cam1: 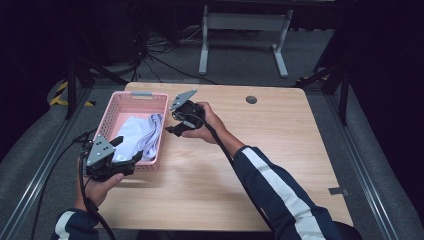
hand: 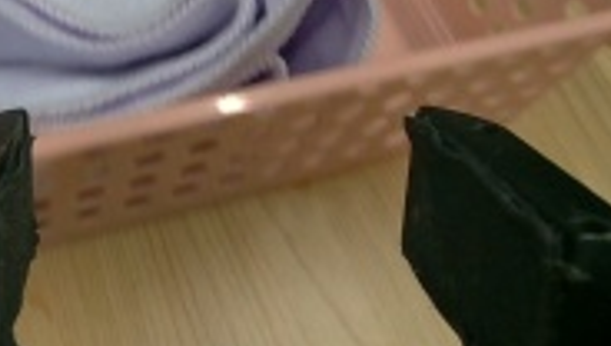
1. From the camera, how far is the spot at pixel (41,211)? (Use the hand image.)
18.7 centimetres
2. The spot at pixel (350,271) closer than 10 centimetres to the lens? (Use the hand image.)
nope
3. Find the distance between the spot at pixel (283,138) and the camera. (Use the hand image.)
20.6 centimetres
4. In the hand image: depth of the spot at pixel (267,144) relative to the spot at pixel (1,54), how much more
2.8 centimetres
